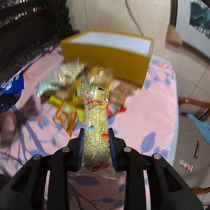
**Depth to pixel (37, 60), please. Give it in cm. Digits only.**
44.4

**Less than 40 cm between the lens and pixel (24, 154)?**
yes

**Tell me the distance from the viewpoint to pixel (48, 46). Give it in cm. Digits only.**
45.4

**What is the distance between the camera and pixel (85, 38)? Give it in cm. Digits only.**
41.0

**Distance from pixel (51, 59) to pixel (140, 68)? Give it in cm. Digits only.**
47.1

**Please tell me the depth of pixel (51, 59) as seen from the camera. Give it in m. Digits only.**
0.456

